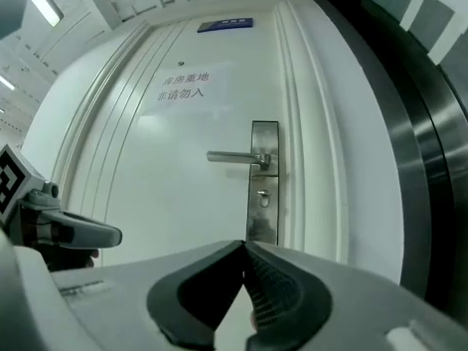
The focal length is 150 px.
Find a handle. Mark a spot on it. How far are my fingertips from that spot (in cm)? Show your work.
Where the fingertips would meet: at (234, 233), depth ≈ 10.7 cm
Handle: at (261, 159), depth ≈ 29.4 cm
Forward = object depth - fingertip depth = 29.4 - 10.7 = 18.7 cm
Right of the fingertips ≈ 4.2 cm
Down from the fingertips ≈ -6.0 cm
Total distance = √(forward² + right² + down²) = √(18.7² + 4.2² + (-6.0)²) = 20.1 cm
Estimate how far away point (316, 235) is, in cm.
25.6
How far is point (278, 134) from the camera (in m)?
0.369
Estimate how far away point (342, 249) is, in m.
0.230
